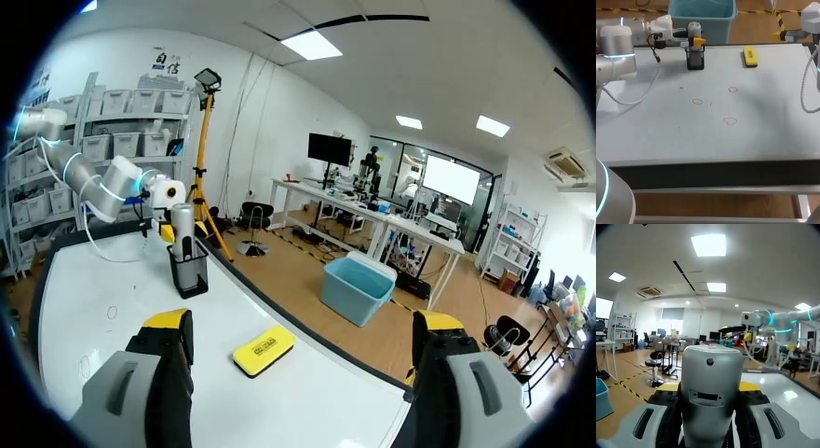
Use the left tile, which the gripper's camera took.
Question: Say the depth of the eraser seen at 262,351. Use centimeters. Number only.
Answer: 26.5

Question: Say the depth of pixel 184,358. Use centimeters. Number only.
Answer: 5.4

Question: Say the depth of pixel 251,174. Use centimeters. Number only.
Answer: 288.8

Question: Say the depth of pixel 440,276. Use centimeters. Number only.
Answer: 170.9

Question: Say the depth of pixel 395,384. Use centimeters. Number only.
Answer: 24.2

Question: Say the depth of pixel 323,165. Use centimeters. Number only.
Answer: 423.1

